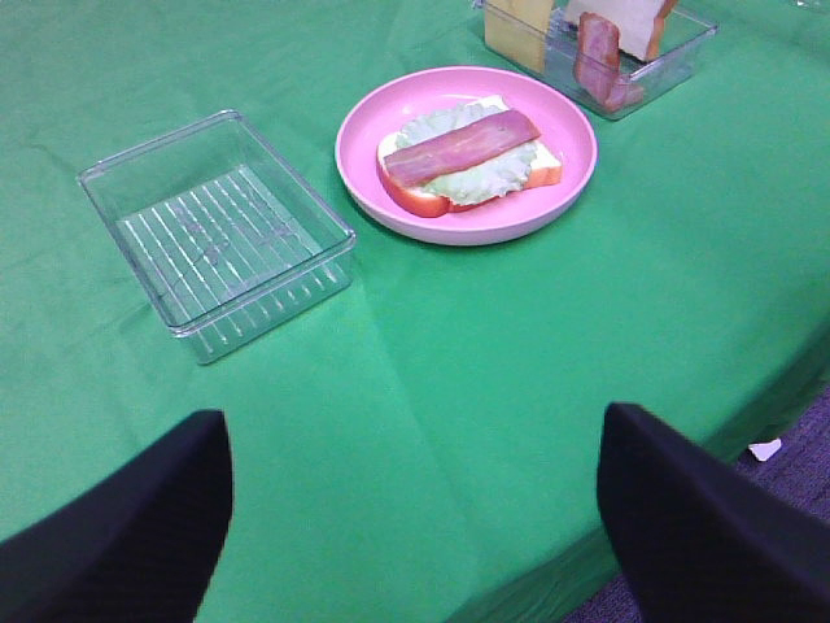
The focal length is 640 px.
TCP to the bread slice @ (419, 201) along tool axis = 15.2 inches
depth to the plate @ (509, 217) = 19.7 inches
